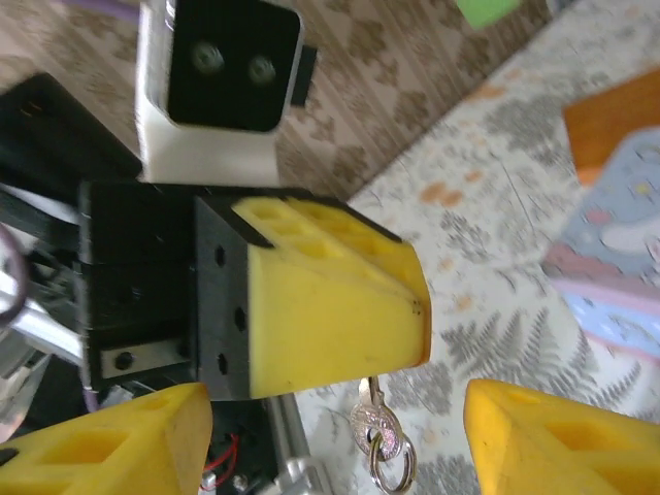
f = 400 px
measured depth of the small silver key seen at (x=366, y=421): 9.5 cm.
wrist-cam fingertip alignment to the small silver key seen at (x=366, y=421): Right by 0.7 cm, then down by 0.6 cm.
